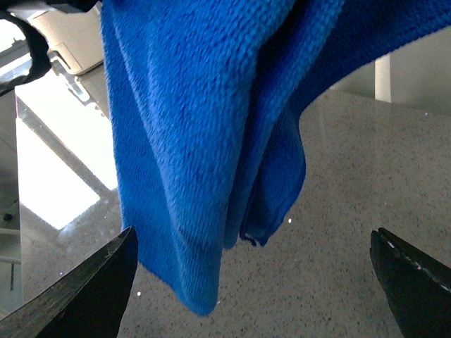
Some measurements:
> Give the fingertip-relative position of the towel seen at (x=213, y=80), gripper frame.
0.011 meters to the left, 0.054 meters up, 0.000 meters forward.
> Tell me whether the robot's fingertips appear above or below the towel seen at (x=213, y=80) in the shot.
Below.
